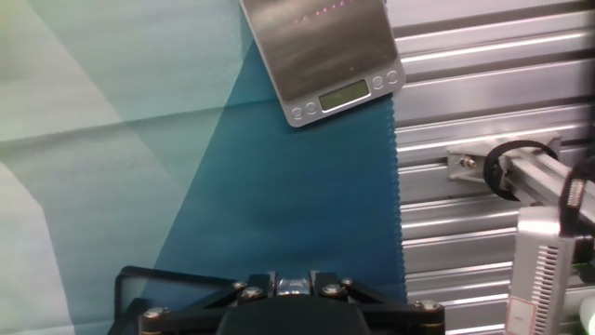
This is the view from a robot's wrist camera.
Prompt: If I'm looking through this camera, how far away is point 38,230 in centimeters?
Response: 40.4 cm

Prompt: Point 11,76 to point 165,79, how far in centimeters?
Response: 12.9 cm

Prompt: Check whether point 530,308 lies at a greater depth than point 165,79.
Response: no

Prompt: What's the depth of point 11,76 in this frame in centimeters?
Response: 35.4 cm

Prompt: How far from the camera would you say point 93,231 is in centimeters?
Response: 40.5 cm

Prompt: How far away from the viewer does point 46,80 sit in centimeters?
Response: 35.6 cm

